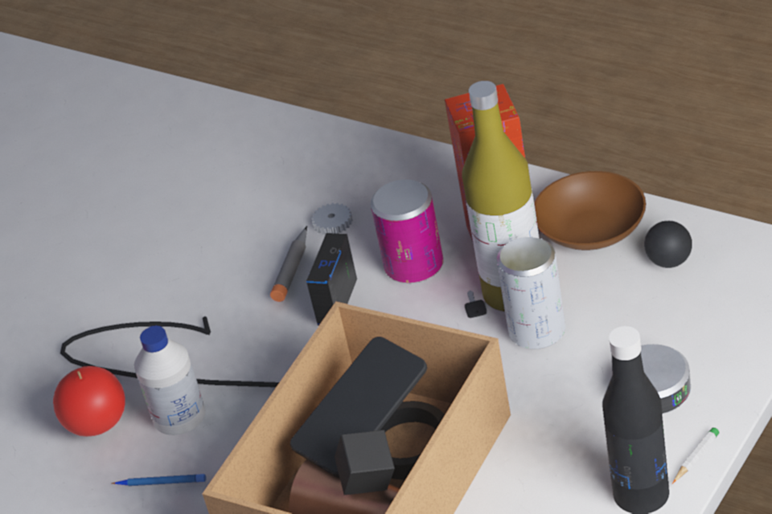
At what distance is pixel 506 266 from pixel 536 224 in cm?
10.5

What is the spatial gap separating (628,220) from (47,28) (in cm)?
237.2

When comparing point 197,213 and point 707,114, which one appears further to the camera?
point 707,114

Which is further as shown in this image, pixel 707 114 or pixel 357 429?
pixel 707 114

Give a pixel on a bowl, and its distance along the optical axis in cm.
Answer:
(589, 210), 241.7 cm

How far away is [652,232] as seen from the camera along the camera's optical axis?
229.7 cm

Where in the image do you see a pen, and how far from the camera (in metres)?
(162, 479), 2.182 metres

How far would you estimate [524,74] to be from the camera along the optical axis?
4.030 m

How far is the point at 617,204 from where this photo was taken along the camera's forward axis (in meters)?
2.409

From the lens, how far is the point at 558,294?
7.284 feet

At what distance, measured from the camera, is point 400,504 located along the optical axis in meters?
1.954

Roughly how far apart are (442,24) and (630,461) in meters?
2.333

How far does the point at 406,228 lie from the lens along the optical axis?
2.310m

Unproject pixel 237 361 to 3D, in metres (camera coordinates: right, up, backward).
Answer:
(-0.176, -0.124, -2.319)

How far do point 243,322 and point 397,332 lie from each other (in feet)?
0.905

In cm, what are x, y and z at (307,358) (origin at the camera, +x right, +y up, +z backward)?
(-8.6, -11.1, -214.0)

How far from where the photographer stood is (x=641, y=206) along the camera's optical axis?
2.371m

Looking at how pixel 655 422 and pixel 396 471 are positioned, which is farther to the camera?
pixel 396 471

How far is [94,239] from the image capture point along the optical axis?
2535 millimetres
